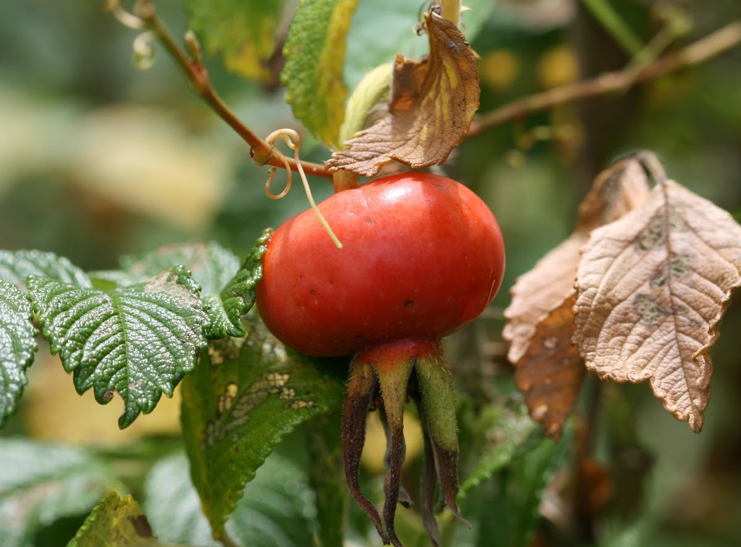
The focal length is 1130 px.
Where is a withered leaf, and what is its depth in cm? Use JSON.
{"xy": [558, 296], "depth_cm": 12.6}
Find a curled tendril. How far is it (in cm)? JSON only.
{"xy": [295, 147], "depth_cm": 11.4}
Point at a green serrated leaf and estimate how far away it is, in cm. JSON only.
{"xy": [249, 410], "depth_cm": 11.8}
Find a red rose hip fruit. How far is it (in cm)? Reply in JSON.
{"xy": [381, 266], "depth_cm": 10.4}
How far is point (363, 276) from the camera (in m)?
0.104
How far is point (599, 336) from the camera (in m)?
0.113
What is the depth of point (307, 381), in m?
0.116
